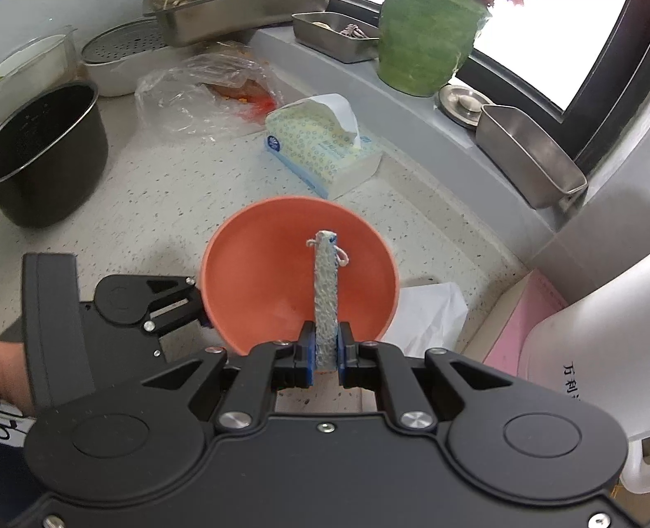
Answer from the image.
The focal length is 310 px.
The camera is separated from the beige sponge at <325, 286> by 130 millimetres.
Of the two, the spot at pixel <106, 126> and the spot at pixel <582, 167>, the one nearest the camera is the spot at pixel <582, 167>.
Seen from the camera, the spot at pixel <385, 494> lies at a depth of 38 millimetres.
